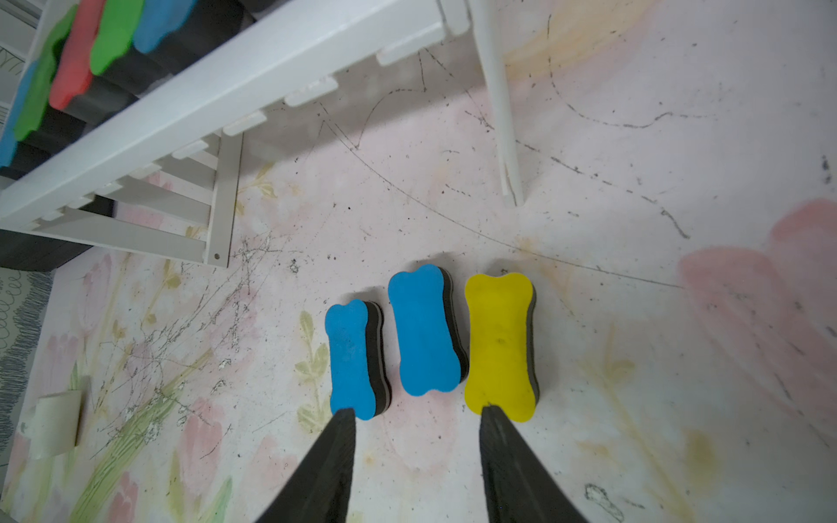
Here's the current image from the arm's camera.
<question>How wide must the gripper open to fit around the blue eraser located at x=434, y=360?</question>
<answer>Probably around 3.6 centimeters.</answer>
